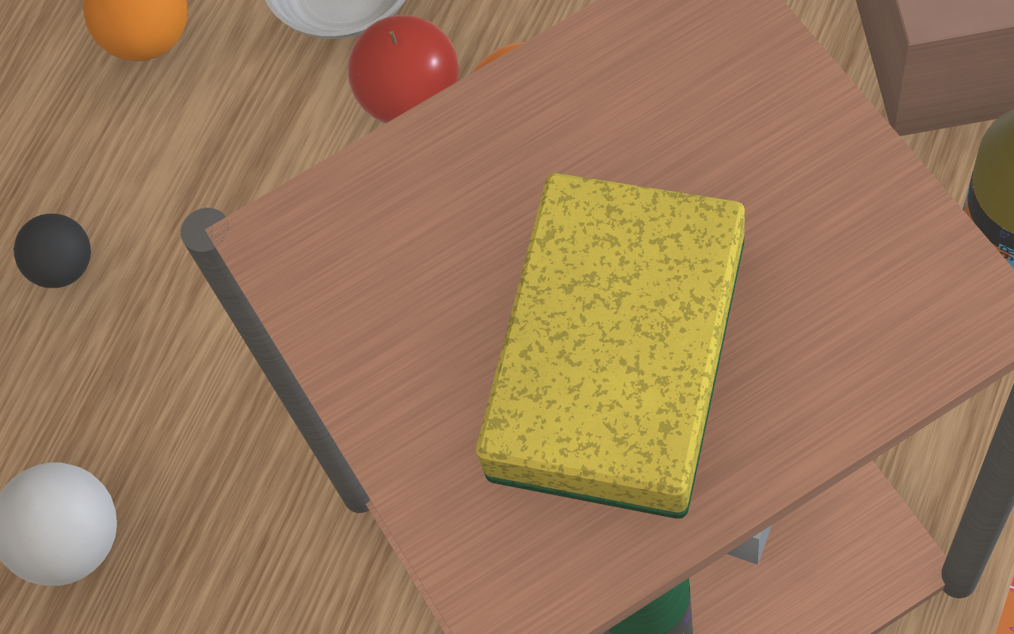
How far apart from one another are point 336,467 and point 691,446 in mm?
335

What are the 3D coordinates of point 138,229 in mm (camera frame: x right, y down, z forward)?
(-216, -51, 1035)

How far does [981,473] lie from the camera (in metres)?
0.748

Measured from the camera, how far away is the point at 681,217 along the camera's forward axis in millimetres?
614

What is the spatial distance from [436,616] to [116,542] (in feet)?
0.603

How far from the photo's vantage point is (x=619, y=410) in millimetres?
588

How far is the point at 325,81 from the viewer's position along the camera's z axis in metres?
1.062

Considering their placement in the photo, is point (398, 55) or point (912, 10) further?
point (398, 55)

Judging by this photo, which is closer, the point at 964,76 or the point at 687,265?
the point at 687,265

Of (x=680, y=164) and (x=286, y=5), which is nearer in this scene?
(x=680, y=164)

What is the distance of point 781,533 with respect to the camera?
90.5 cm

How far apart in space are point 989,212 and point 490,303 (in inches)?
12.55

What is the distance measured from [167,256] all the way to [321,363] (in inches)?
16.20

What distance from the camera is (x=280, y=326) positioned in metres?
0.646

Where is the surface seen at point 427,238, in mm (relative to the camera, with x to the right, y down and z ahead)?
(-29, -29, 654)

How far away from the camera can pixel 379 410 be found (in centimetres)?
62.7

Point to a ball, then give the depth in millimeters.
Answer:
(52, 250), 989 millimeters

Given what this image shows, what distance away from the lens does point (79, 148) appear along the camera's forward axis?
106.2 centimetres
